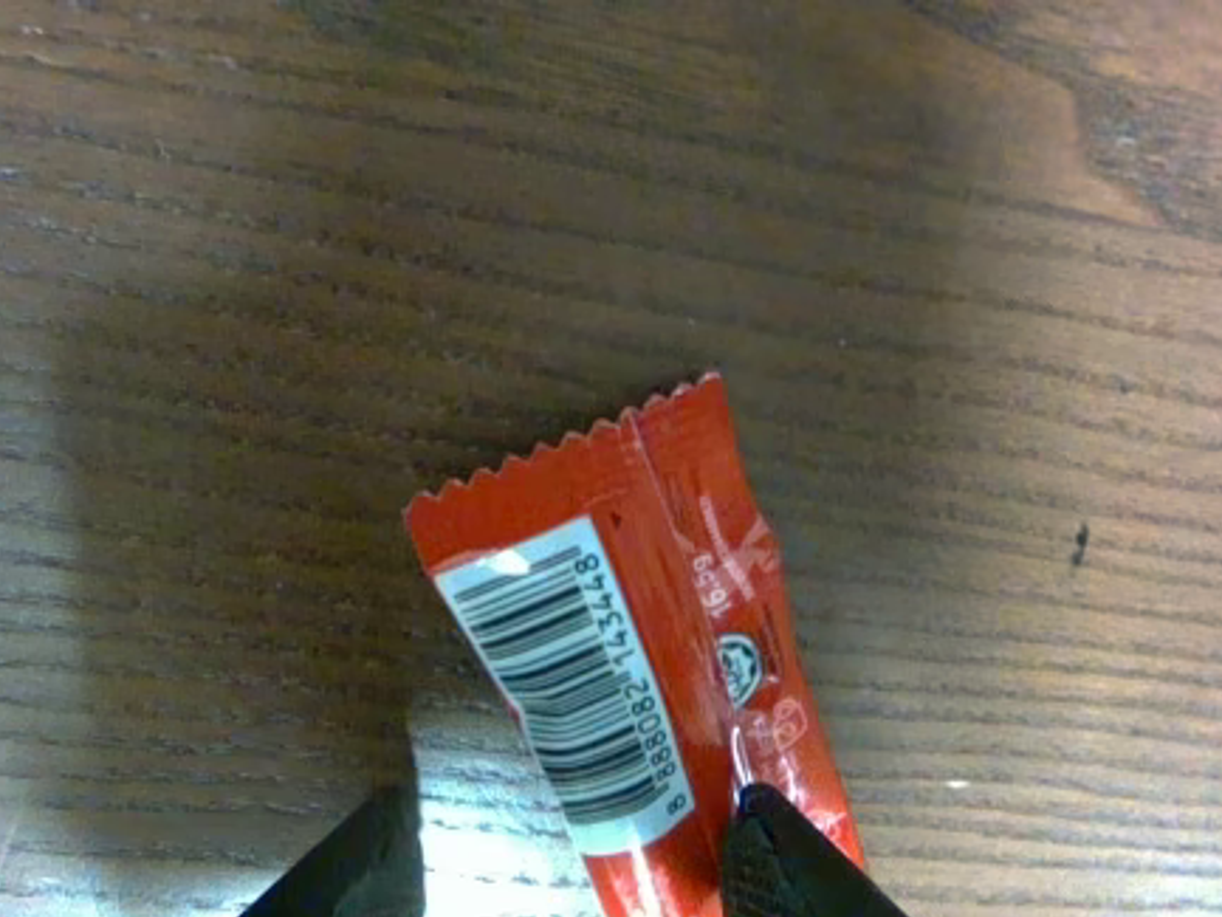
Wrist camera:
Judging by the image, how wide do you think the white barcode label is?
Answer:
Something like 0.013 m.
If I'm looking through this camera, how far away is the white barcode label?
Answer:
Maybe 0.083 m.
